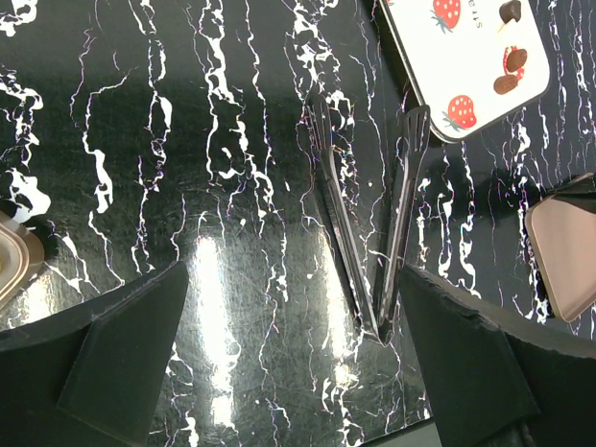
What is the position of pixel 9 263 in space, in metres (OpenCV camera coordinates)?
(-0.217, 0.030, 0.277)

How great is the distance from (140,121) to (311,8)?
221 millimetres

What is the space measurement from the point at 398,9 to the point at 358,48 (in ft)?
0.264

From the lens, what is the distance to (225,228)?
0.354 m

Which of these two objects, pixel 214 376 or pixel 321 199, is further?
pixel 321 199

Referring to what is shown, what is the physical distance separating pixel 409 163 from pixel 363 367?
0.244m

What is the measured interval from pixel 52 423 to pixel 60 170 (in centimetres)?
28.3

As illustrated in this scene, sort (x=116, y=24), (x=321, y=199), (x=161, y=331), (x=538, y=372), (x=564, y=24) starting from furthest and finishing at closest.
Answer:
(x=564, y=24) → (x=321, y=199) → (x=116, y=24) → (x=161, y=331) → (x=538, y=372)

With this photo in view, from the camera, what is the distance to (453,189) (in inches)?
18.97

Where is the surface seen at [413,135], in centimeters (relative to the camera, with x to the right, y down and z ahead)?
(14.0, -10.7, 45.5)

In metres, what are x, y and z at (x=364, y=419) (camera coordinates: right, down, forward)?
(0.074, 0.220, 0.415)

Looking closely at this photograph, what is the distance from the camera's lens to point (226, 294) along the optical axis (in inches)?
13.92

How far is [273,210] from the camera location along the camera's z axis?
375 mm

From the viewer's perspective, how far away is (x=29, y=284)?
0.944 ft

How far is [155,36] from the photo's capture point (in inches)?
13.08

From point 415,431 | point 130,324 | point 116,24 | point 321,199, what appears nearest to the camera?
point 130,324

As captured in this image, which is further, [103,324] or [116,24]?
[116,24]

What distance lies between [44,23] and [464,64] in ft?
1.531

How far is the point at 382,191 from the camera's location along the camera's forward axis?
1.421 ft

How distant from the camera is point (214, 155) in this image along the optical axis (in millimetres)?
352

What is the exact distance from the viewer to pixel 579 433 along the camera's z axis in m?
0.060

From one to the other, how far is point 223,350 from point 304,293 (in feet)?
0.323
